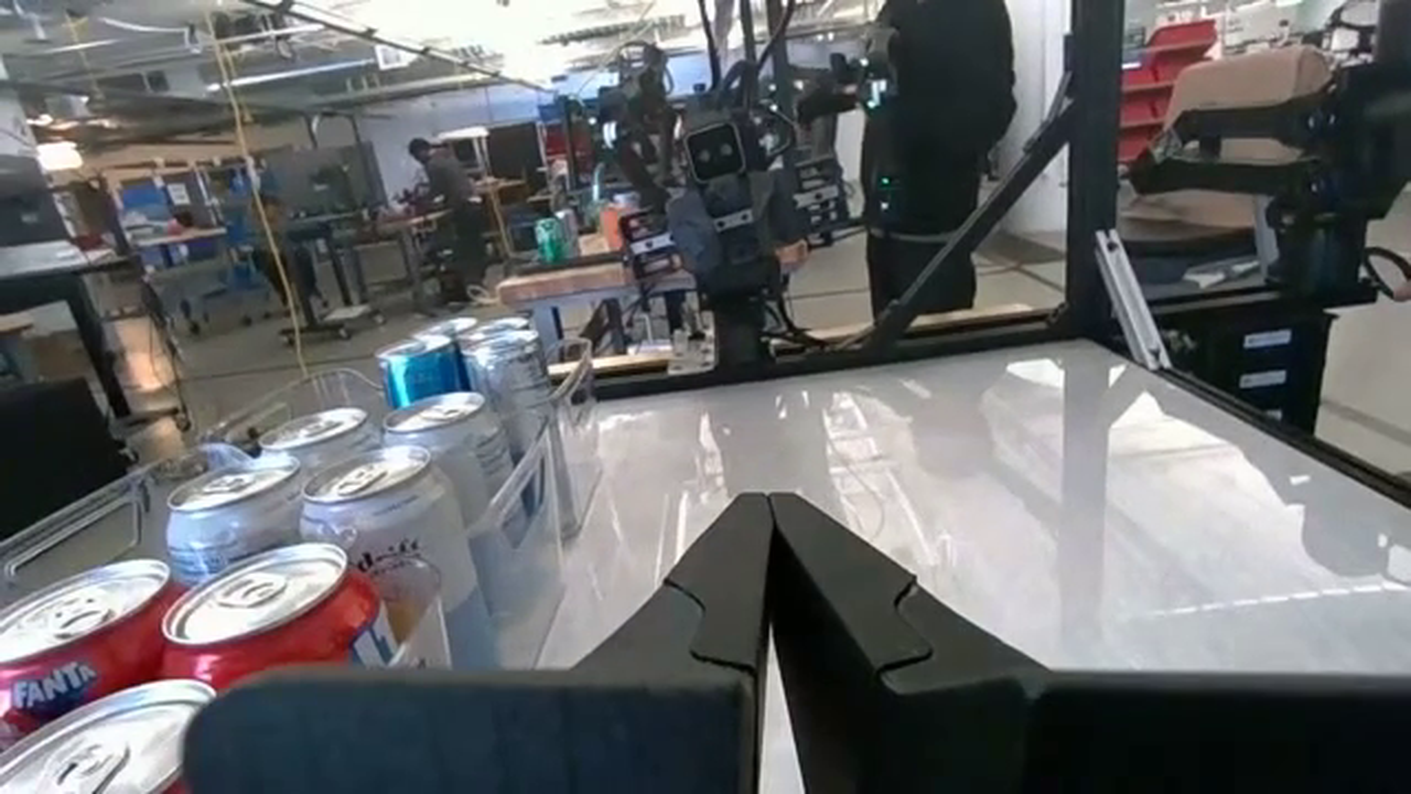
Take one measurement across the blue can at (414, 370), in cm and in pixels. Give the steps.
Physical span ≈ 5.2 cm
Edge pixels: (383, 380), (459, 357)
Span in pixels = √((459 - 383)² + (380 - 357)²) = 79 px
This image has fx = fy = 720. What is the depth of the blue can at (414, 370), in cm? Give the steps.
Depth = focal length · physical span / span in pixels = 720 · 5.2 / 79 = 47.4 cm
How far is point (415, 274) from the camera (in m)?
4.288
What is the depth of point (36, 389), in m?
2.936
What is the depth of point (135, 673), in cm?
22.5
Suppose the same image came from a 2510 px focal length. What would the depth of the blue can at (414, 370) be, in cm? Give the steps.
Depth = focal length · physical span / span in pixels = 2510 · 5.2 / 79 = 165.2 cm
